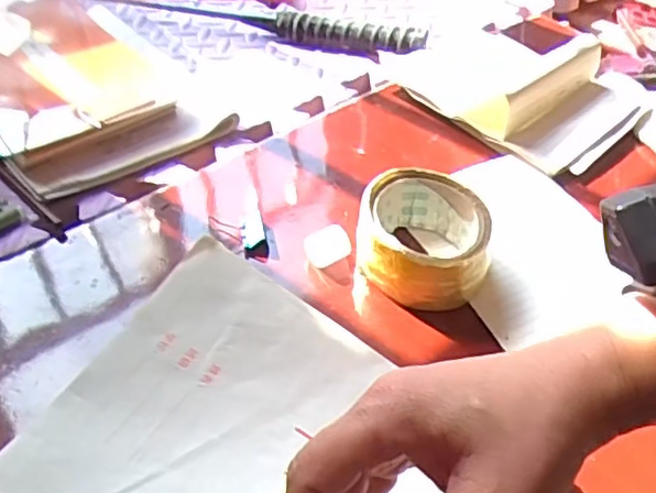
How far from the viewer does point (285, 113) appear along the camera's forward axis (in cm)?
63.5

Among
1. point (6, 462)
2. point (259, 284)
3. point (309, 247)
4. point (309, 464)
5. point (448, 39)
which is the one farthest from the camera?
point (448, 39)

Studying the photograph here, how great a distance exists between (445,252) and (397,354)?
10.5 centimetres

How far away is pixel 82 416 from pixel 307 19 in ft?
1.60

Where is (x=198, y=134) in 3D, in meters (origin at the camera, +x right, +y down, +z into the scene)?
(-0.114, -0.099, 0.595)

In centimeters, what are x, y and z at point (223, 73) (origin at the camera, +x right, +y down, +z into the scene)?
(-10.4, -17.3, 67.4)

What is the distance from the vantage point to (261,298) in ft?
1.40

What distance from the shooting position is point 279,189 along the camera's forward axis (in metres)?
0.55

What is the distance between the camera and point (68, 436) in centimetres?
37.7

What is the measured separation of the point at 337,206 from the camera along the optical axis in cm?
55.0

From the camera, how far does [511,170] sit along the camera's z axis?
574 millimetres

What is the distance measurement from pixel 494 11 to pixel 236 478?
64.7 centimetres

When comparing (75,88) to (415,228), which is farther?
(75,88)

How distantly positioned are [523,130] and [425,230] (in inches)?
5.98

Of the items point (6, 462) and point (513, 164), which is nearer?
point (6, 462)

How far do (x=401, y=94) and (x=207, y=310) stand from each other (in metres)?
0.34

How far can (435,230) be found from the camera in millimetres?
520

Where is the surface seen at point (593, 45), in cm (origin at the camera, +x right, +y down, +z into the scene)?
(25.3, -19.1, 64.2)

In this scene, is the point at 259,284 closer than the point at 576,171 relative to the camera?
Yes

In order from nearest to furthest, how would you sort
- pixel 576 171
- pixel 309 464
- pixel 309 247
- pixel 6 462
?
1. pixel 309 464
2. pixel 6 462
3. pixel 309 247
4. pixel 576 171

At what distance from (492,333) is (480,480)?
8.95 inches

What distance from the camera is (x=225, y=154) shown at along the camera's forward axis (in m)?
0.59

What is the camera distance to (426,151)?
0.60 metres
